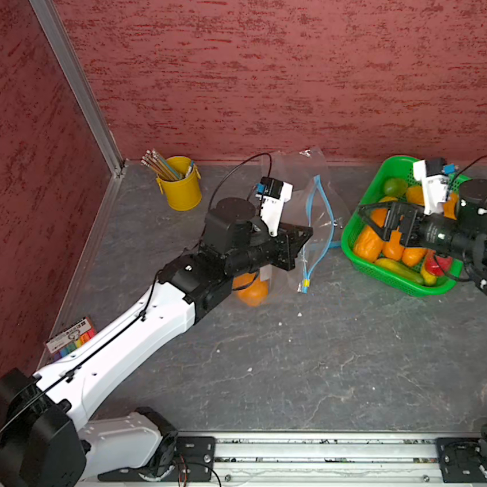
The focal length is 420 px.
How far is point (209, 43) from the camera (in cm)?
96.5
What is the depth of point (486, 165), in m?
1.246
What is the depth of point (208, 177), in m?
1.207
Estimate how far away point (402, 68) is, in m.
1.010
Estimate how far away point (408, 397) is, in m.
0.831
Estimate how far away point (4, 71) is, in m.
0.793
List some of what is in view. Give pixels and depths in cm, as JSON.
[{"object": "sticks in yellow cup", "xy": [150, 158], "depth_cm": 99.8}]
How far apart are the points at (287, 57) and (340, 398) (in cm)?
75.9
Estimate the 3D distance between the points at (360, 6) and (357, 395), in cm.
80.8
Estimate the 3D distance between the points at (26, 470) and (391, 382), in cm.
64.4
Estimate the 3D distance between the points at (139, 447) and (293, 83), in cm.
81.8
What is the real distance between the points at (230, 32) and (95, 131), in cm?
48.9
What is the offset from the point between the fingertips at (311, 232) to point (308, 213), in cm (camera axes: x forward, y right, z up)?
0.9, -0.5, 3.3
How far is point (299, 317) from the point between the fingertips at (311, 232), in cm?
26.9
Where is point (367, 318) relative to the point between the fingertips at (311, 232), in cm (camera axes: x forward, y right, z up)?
17.8, 13.3, -20.6
